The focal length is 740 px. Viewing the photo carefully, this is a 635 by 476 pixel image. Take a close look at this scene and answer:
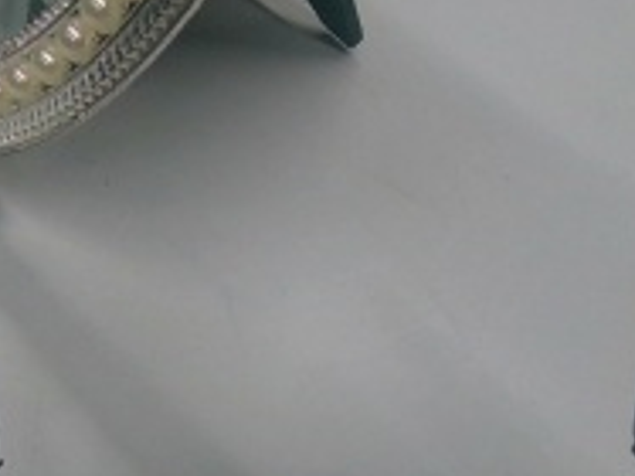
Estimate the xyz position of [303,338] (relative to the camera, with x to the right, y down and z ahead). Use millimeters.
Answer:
(-3, 21, 155)

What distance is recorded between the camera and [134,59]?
4.51 inches

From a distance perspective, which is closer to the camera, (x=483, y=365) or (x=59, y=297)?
(x=59, y=297)

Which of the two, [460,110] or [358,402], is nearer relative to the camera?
[358,402]

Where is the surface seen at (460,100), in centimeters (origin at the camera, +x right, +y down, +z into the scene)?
(4.1, -4.0, 22.0)

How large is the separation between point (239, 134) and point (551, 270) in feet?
0.28

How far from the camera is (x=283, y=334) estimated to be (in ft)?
0.51

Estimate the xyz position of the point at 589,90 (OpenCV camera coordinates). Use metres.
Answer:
(0.085, -0.046, 0.243)

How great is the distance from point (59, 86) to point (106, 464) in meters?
0.07

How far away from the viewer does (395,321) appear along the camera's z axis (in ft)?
0.54

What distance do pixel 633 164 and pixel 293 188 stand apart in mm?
108

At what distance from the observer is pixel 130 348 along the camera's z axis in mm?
141

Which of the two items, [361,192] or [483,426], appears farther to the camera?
[361,192]

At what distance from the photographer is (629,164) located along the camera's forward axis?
22.5 cm

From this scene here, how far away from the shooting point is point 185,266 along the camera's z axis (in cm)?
15.7

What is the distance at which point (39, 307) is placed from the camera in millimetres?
141

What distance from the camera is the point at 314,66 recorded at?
211 millimetres

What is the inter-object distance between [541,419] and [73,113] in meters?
0.11

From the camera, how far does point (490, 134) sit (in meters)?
0.21

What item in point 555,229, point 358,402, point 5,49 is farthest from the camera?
point 555,229

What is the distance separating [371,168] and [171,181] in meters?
0.05

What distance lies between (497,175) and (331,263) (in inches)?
2.42

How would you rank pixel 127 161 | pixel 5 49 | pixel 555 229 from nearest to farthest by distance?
pixel 5 49 < pixel 127 161 < pixel 555 229
